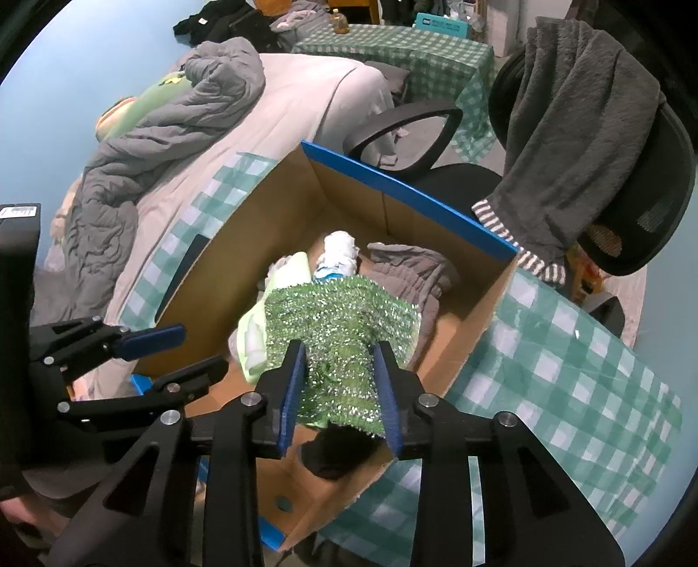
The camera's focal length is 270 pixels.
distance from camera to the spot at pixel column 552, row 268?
about 16.3 inches
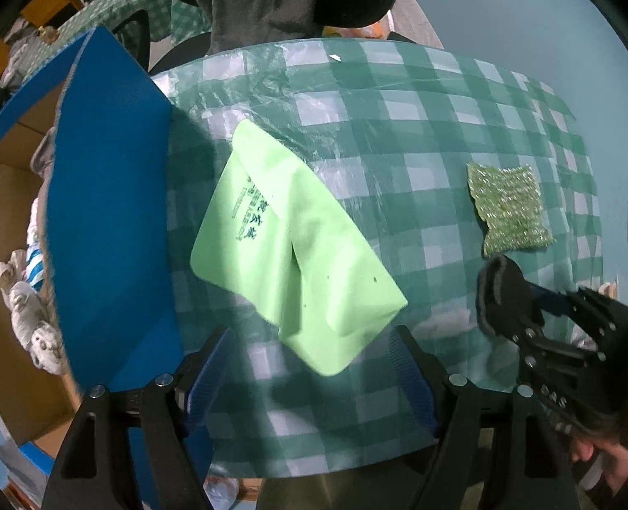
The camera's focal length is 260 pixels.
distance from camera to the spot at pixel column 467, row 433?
about 1.8 inches
